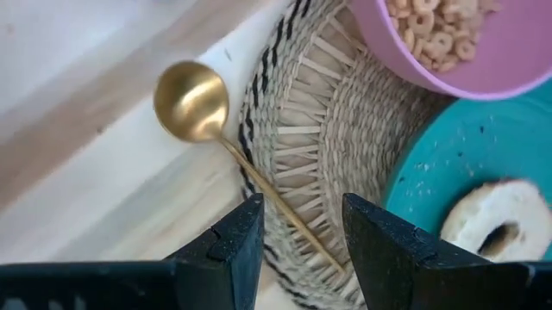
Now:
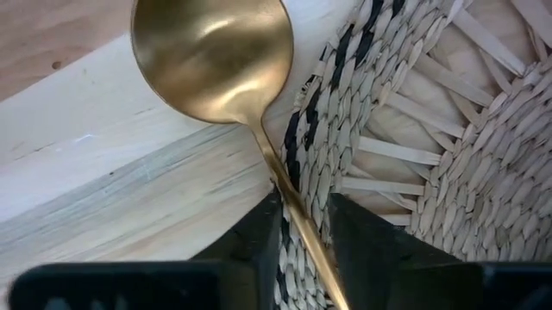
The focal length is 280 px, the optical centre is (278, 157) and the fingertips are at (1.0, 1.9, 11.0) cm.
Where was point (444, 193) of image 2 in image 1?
[328, 145]
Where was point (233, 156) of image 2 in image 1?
[212, 157]
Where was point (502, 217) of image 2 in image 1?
[360, 149]
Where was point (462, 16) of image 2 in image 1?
[305, 60]
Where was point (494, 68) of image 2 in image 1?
[328, 79]
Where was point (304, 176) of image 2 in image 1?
[255, 156]
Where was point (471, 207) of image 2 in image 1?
[344, 149]
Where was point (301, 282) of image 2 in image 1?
[271, 220]
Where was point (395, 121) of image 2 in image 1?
[292, 115]
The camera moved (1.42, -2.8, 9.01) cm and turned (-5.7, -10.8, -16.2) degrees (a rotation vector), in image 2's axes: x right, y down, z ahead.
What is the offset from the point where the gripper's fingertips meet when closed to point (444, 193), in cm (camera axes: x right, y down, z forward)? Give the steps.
In image 1: (328, 145)
Lens distortion: small
Corrected for the turn = (328, 145) rotated by (5.7, 10.8, 16.2) degrees = (390, 139)
Shift in x = 390 - 444 = -54 px
Pixels from centre = 390 - 278 = 112 px
Depth = (focal length * move right - pixels from centre * move ahead) / shift = (280 * 1.42 - 112 * 9.01) / (-54) = (397.6 - 1009.12) / (-54) = -611.52 / (-54) = 11.3 cm
Right of the camera = (x - centre x) * depth / focal length = (444 - 278) * 11.3 / 280 = 6.7 cm
Down from the camera = (y - centre y) * depth / focal length = (193 - 157) * 11.3 / 280 = 1.5 cm
Offset = (right, down, depth) - fingertips = (6.7, 1.5, 11.3) - (1.0, 1.9, 11.0) = (5.7, -0.4, 0.3) cm
Between the fingers? no
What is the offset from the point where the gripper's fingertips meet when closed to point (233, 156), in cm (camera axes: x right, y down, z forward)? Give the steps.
In image 1: (212, 157)
Lens distortion: small
Corrected for the turn = (212, 157) rotated by (5.7, 10.8, 16.2) degrees = (271, 119)
Shift in x = 271 - 233 = 38 px
Pixels from centre = 271 - 278 = -7 px
Depth = (focal length * move right - pixels from centre * move ahead) / shift = (280 * 1.42 - (-7) * 9.01) / 38 = (397.6 - (-63.07)) / 38 = 460.67 / 38 = 12.1 cm
Right of the camera = (x - centre x) * depth / focal length = (233 - 278) * 12.1 / 280 = -1.9 cm
Down from the camera = (y - centre y) * depth / focal length = (156 - 157) * 12.1 / 280 = 0.0 cm
Offset = (right, down, depth) - fingertips = (-1.9, 0.0, 12.1) - (1.0, 1.9, 11.0) = (-2.9, -1.9, 1.1) cm
Between the fingers? no
